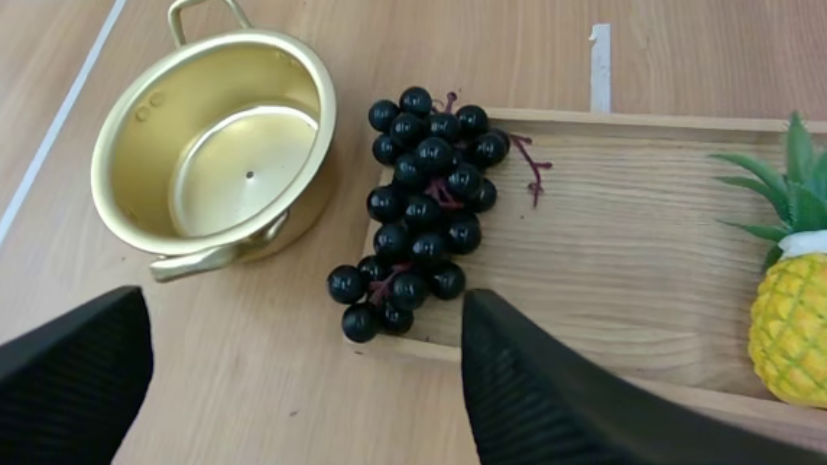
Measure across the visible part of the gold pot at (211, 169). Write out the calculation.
Real size ≈ 15.9 cm
Edges: (122, 97), (320, 210)
Size in the image = √((320 - 122)² + (210 - 97)²) = 228 px
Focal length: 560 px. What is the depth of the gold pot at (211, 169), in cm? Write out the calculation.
Distance = focal length × real size / size in the image = 560 × 15.9 / 228 = 39.1 cm
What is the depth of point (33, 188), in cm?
46.3
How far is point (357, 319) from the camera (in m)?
0.289
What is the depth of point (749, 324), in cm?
27.8
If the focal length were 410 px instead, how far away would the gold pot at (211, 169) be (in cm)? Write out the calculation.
Distance = focal length × real size / size in the image = 410 × 15.9 / 228 = 28.6 cm
